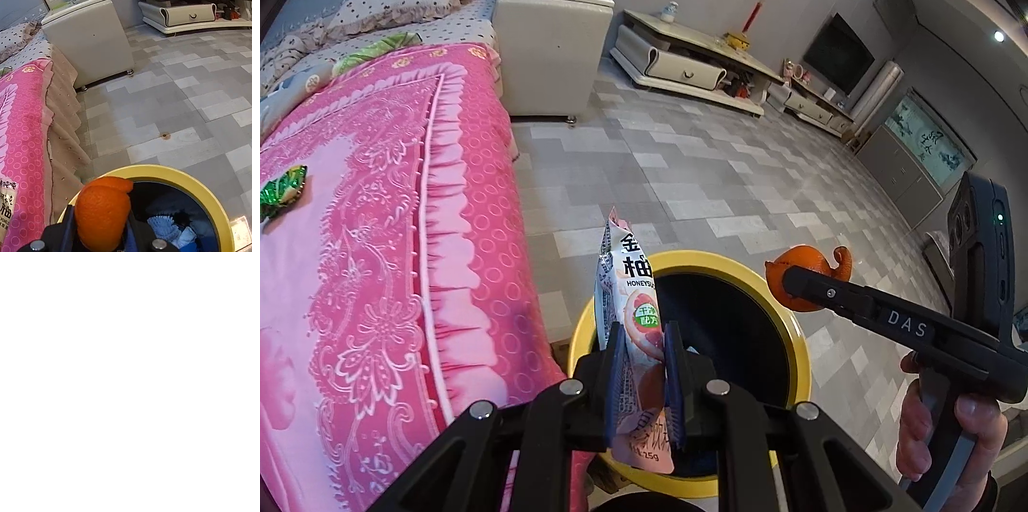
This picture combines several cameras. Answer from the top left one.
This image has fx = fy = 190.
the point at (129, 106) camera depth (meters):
1.10
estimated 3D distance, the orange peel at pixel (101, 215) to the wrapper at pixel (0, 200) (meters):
0.13
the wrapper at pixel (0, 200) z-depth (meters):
0.15
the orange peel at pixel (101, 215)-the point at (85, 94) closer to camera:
orange peel at pixel (101, 215)
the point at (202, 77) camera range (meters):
1.15
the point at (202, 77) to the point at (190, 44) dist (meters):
0.56
